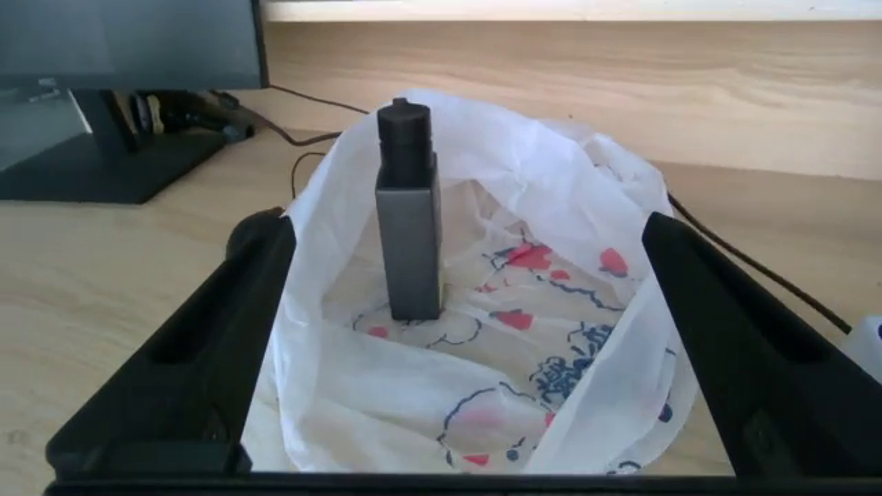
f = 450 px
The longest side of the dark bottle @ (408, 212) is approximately 147 mm.
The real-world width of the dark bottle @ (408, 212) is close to 36 mm.
